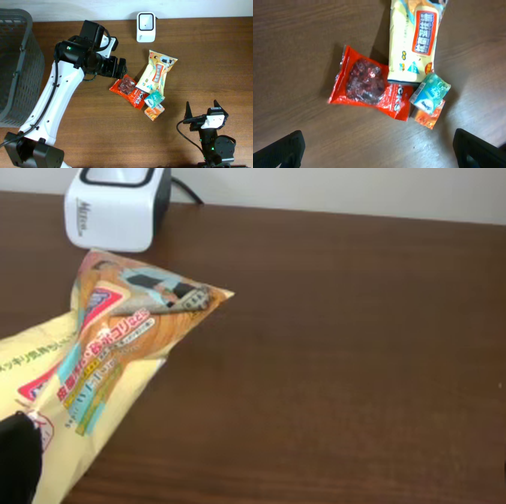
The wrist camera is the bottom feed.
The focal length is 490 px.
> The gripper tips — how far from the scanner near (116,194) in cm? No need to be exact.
43
